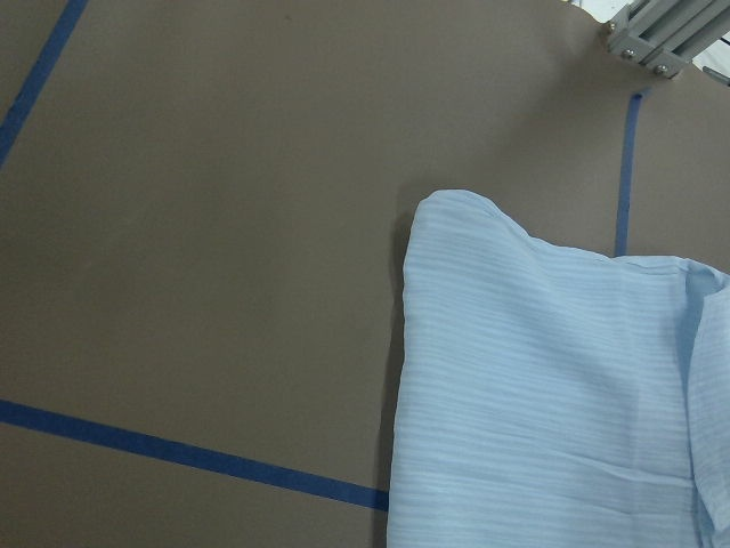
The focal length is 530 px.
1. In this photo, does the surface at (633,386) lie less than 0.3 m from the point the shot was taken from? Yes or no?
No
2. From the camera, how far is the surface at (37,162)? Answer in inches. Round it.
11 in
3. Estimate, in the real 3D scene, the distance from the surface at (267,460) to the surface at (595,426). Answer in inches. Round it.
8 in
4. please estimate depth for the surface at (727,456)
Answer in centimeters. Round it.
36 cm
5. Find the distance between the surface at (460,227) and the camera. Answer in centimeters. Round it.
33 cm
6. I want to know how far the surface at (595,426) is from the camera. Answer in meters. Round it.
0.34 m
